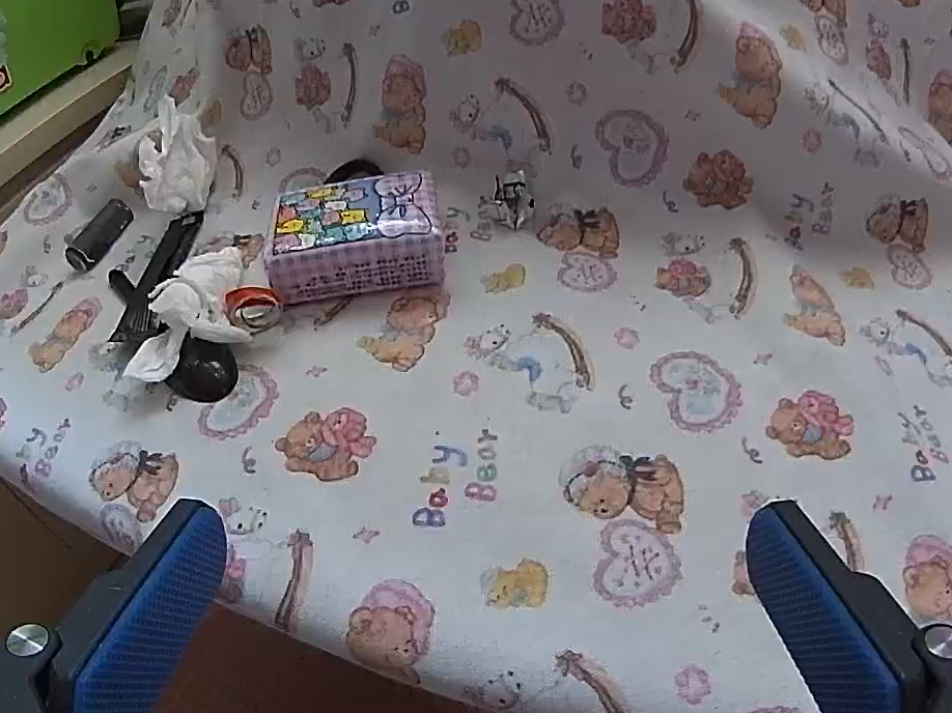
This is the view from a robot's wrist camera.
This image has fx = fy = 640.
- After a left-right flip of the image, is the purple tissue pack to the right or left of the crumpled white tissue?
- left
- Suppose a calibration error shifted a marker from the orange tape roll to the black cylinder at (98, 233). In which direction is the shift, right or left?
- left
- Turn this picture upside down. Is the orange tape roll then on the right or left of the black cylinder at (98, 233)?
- left
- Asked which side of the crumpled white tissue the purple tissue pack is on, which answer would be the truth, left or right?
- right
